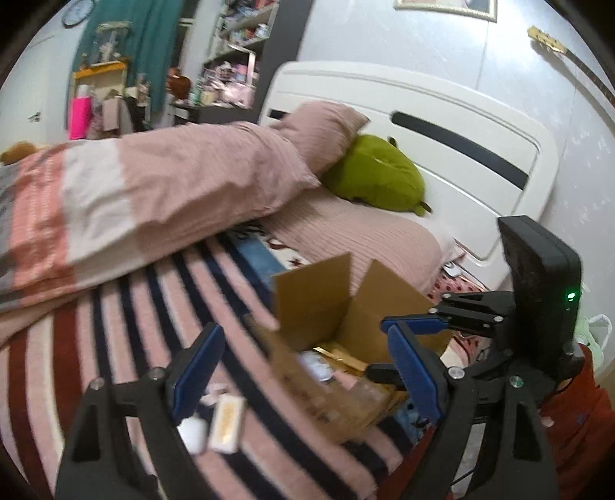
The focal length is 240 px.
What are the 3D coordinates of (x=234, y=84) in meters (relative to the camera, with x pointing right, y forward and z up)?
(-0.498, 1.265, 1.229)

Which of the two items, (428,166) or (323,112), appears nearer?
(323,112)

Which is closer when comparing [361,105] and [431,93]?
[431,93]

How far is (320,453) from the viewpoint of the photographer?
0.24 m

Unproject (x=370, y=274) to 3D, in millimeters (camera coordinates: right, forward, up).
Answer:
(91, 325, -20)

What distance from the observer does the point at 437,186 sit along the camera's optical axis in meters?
0.67

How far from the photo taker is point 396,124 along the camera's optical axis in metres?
0.72

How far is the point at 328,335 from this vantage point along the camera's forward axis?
0.38m

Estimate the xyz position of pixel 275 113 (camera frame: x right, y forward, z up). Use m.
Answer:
(-0.176, 1.194, 0.863)

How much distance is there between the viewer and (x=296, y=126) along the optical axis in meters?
0.56

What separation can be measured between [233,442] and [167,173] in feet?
1.67

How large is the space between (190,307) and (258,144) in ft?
1.31

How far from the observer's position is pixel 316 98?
3.151 ft

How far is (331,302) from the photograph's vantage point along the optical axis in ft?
1.08

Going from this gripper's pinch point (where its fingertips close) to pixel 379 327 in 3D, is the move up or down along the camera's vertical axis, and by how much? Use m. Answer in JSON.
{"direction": "down", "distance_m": 0.065}

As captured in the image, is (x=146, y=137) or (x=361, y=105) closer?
(x=146, y=137)

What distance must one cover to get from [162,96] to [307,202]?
2488 mm

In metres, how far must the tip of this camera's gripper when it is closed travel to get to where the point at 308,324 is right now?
0.20

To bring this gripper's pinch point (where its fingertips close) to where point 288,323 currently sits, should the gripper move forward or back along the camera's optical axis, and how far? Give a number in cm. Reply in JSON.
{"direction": "forward", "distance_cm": 15.7}

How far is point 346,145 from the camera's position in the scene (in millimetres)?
641

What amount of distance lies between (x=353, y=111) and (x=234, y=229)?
50.5cm

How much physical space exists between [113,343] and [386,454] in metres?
0.47

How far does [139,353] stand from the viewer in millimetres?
289

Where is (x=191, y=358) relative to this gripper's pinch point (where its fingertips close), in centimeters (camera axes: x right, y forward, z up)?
(-4.7, -4.7, -0.6)

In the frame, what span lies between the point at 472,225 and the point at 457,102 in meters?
0.42

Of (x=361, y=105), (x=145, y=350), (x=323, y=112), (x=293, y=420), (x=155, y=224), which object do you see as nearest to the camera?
(x=293, y=420)

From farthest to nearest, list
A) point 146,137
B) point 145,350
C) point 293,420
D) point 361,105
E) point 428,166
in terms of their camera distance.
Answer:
point 361,105
point 428,166
point 146,137
point 145,350
point 293,420
